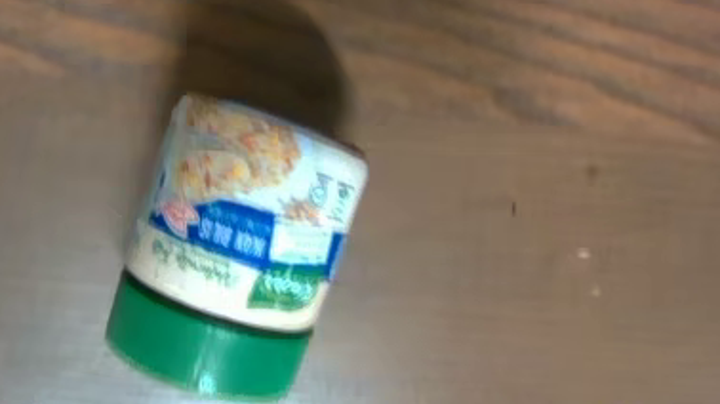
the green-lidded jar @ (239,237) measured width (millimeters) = 60
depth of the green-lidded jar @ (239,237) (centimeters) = 17.3
